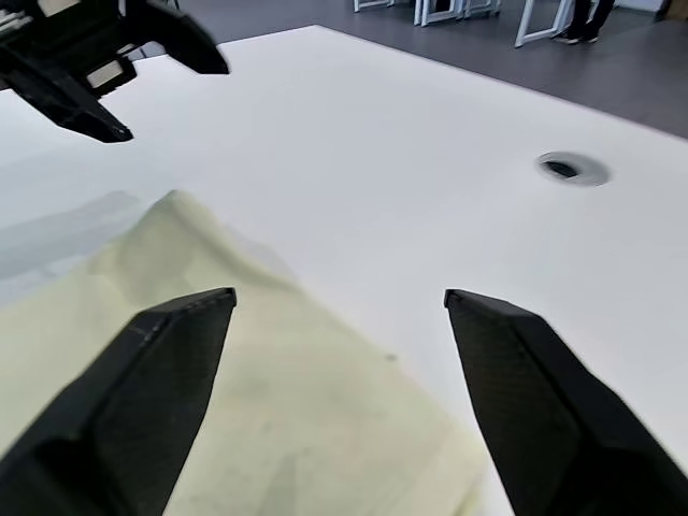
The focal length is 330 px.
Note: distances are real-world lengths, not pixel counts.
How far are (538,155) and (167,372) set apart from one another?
13.66 inches

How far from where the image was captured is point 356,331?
7.24 inches

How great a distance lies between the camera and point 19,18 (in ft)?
0.522

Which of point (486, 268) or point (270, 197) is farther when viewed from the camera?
point (270, 197)

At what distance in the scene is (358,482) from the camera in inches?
5.27

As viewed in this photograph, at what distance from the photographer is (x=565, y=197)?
258 mm

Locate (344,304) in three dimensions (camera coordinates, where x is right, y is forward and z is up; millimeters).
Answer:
(1, 197, -18)

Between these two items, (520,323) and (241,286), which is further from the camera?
(241,286)

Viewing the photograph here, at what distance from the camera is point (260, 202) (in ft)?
0.897

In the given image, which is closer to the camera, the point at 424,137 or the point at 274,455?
the point at 274,455

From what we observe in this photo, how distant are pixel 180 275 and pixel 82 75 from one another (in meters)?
0.131

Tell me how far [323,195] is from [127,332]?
228 mm

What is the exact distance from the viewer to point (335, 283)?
20.9cm

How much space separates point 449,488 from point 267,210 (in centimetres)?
22.0

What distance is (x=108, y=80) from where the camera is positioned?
20.4cm

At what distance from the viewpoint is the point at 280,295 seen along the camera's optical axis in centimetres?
20.4

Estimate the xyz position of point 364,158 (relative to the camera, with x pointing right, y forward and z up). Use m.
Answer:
(0.021, 0.314, 0.113)

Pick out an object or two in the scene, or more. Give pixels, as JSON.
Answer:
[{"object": "T-shirt", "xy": [290, 387]}]
